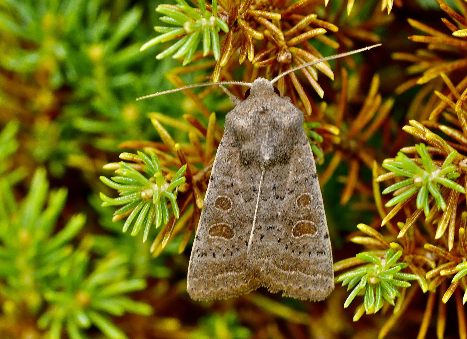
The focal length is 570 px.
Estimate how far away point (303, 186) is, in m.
0.046
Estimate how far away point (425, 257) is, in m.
0.039
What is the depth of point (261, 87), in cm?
4.5
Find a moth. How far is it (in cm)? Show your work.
Position in the image: (263, 204)
Endpoints: (259, 286), (266, 79)
Span in the image = √((266 − 259)² + (286 − 79)²) = 207 px
Actual span ≈ 1.6 cm
Distance = focal length × actual span / span in the image = 570 × 1.6 / 207 = 4.4 cm
